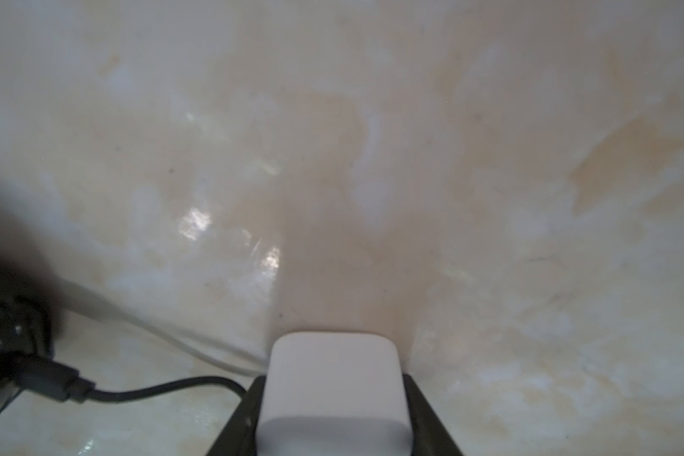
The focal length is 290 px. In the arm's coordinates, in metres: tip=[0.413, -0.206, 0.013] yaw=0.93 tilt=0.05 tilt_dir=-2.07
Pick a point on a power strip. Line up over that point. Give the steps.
Power strip: at (329, 393)
Spot straight below the gripper: (335, 392)
Error right in the image ≈ 0.000 m
Error up in the image ≈ 0.022 m
Image right, in the arm's axes = (cos(yaw), sin(yaw)) = (cos(0.93), sin(0.93)) = (0.598, 0.802)
Image up, in the arm's axes = (-sin(yaw), cos(yaw)) = (-0.802, 0.598)
Move = error right × image right + error up × image up = 0.000 × (0.598, 0.802) + 0.022 × (-0.802, 0.598) = (-0.018, 0.013) m
Goal = tip + move = (0.413, -0.206) + (-0.018, 0.013) = (0.395, -0.193) m
Length of the move = √((-0.018)² + 0.013²) = 0.022 m
Already lined up (within 0.02 m)? 0.022 ≥ 0.02, so no
